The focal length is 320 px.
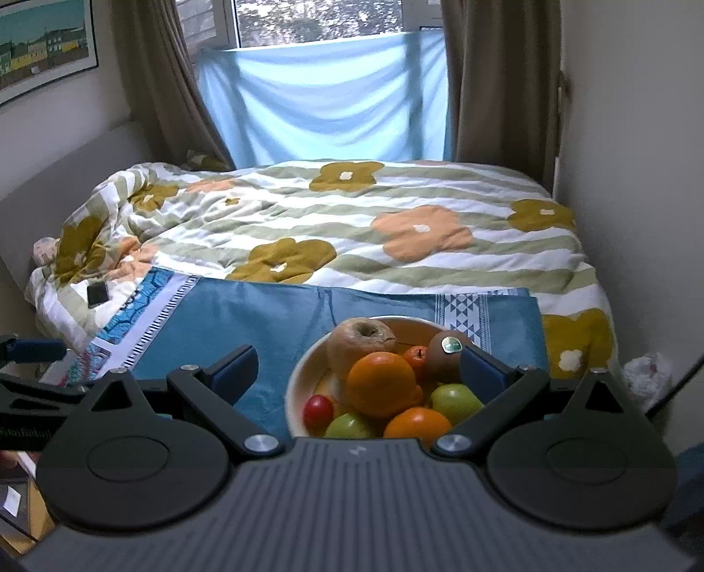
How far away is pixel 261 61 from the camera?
56.32 inches

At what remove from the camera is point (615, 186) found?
0.789m

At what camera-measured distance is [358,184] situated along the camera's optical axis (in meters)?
1.221

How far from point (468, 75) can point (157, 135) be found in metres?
1.729

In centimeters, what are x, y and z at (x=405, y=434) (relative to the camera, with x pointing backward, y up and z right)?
(-23.4, -13.0, 3.9)

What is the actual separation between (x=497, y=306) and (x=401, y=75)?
4.603ft

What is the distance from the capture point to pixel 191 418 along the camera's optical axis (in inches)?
2.81

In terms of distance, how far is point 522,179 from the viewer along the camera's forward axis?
1.200 m

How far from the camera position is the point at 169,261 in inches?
38.42

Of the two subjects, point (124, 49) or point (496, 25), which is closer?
point (496, 25)

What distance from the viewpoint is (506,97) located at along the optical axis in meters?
1.194

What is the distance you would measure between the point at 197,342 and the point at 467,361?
1.347 feet

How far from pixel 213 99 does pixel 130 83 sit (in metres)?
0.573

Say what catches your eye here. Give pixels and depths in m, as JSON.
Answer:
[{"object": "bowl", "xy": [296, 386], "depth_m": 0.321}, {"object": "brownish apple", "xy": [358, 341], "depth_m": 0.318}, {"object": "stickered kiwi", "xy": [446, 354], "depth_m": 0.301}, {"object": "dark phone", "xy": [97, 294], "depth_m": 0.848}]

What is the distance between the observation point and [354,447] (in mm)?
56

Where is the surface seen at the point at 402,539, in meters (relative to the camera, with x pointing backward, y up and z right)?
(-0.034, -0.038, 0.007)

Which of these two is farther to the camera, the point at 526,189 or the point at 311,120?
the point at 311,120

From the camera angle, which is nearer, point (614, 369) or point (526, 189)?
point (614, 369)
